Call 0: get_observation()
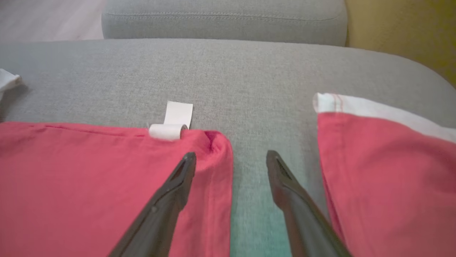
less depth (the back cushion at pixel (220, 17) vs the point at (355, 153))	point at (355, 153)
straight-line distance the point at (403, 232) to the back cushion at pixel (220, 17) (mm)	391
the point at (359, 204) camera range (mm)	97
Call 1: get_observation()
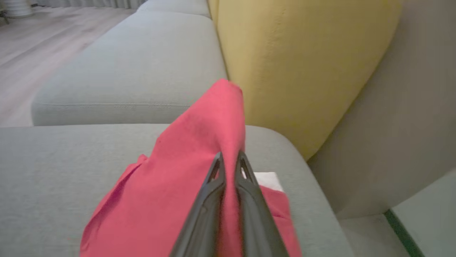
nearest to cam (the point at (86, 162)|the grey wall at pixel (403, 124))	point at (86, 162)
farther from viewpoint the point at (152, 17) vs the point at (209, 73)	point at (152, 17)
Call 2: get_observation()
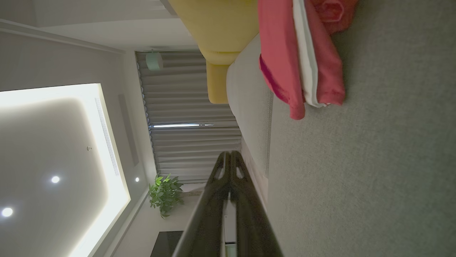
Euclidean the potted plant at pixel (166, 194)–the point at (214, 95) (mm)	2078
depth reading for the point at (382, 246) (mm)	124
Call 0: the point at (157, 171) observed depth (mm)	144
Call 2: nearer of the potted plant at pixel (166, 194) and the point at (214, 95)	point at (214, 95)
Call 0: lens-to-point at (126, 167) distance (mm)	148
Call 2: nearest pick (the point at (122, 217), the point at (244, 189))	point at (244, 189)
